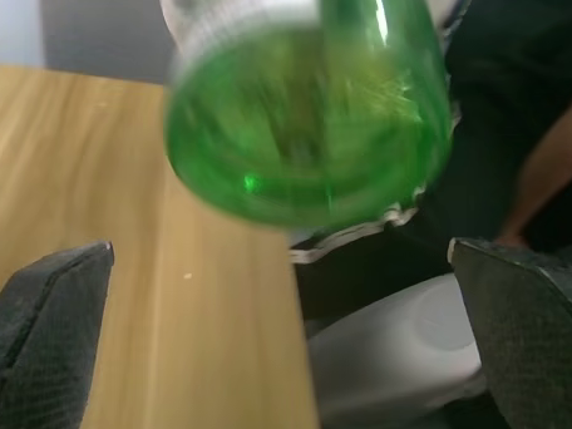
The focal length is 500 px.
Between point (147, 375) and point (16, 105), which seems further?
point (16, 105)

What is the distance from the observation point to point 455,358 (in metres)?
0.359

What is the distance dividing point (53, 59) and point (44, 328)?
74.0 cm

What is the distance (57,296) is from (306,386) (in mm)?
250

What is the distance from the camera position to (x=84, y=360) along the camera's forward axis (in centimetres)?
8.1

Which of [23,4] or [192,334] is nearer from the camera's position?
[192,334]

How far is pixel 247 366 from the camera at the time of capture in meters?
0.298

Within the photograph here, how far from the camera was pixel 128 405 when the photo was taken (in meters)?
0.260

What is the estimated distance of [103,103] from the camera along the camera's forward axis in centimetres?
45.2

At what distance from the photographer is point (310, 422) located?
282 mm

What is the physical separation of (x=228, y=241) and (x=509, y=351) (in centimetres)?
29.5

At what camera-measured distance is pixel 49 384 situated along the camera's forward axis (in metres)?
0.066

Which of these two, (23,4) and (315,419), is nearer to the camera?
(315,419)

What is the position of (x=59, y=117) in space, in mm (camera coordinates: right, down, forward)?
(-200, -86, 422)

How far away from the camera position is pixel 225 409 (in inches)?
10.78

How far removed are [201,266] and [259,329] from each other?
0.061 m

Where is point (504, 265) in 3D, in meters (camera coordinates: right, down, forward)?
(0.038, 0.009, 0.089)
